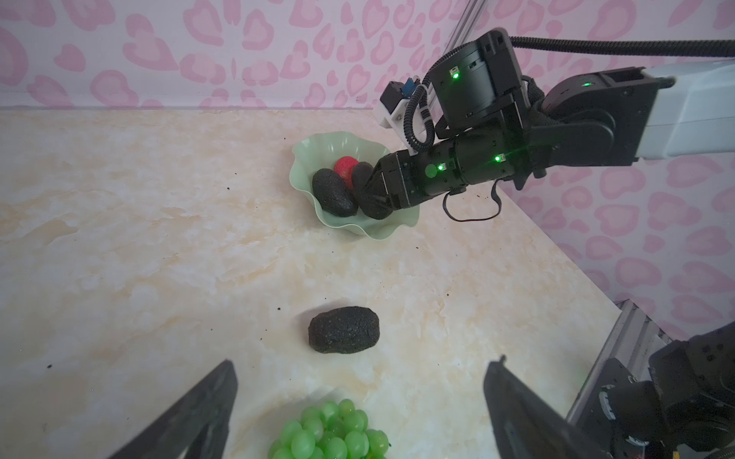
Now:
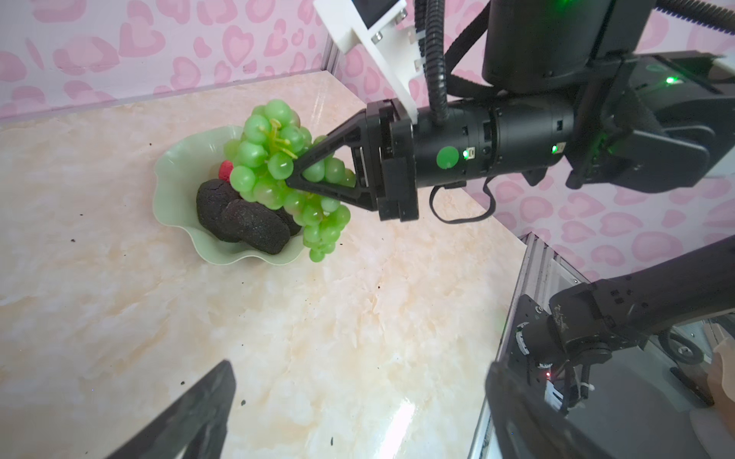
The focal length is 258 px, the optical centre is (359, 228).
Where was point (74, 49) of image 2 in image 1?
[255, 68]
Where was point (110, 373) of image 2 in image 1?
[234, 282]
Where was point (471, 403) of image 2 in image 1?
hidden
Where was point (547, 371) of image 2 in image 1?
[640, 450]
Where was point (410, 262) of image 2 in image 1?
[481, 283]
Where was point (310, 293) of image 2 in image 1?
[385, 278]
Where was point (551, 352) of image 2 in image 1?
[646, 424]
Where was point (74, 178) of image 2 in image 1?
[236, 150]
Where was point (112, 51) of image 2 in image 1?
[276, 72]
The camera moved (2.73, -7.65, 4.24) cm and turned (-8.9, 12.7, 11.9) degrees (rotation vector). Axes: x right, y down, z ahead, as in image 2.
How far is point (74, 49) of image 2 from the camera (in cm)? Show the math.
In image 1: (255, 68)
Lens distortion: small, but non-square pixels can throw off triangulation
Depth ≈ 36.7 cm
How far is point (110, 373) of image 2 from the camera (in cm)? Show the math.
In image 1: (234, 282)
Lens distortion: small, but non-square pixels can throw off triangulation
Depth ≈ 24.6 cm
